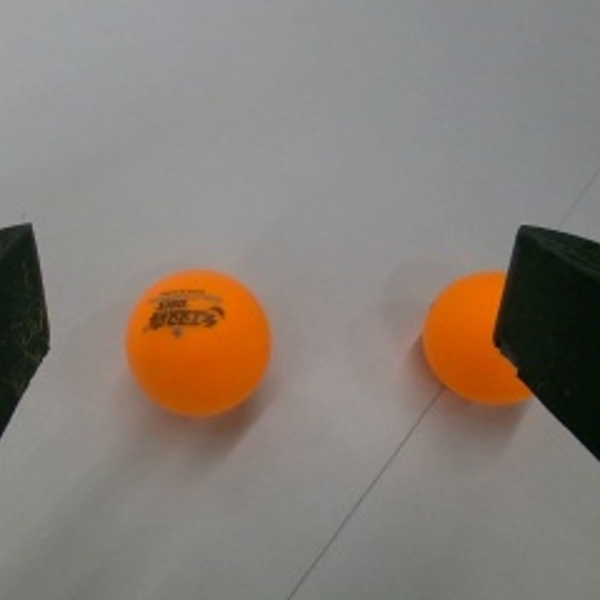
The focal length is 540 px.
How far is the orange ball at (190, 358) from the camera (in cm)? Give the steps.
Actual size: about 3.7 cm
Edge pixels: (167, 405), (231, 277)
Apparent size = sqrt((231 - 167)^2 + (405 - 277)^2) = 143 px
Depth = focal length * actual size / apparent size = 540 * 3.7 / 143 = 14.0 cm
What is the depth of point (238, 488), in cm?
15.2
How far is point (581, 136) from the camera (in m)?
0.245
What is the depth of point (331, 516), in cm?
15.2
